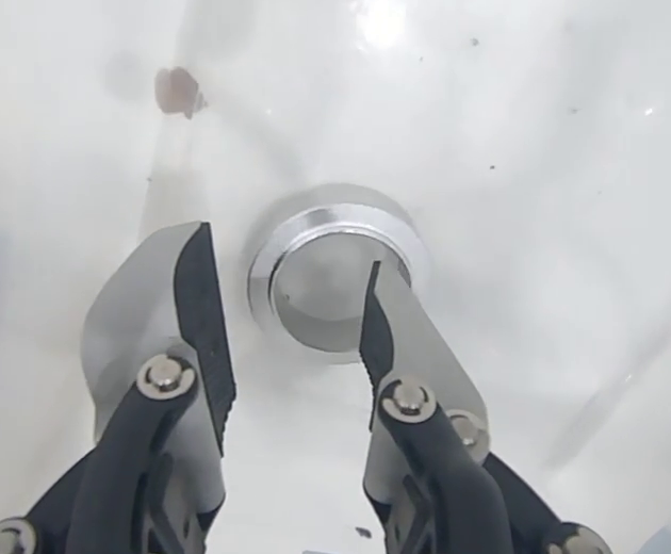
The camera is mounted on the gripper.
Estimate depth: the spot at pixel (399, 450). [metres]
0.084 m
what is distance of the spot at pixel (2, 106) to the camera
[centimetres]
11.9 cm
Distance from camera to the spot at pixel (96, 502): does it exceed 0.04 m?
yes
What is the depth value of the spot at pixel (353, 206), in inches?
5.8 in
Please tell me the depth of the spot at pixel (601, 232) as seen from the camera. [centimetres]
15.8 cm
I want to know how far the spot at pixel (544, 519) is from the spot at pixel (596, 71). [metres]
0.110 m
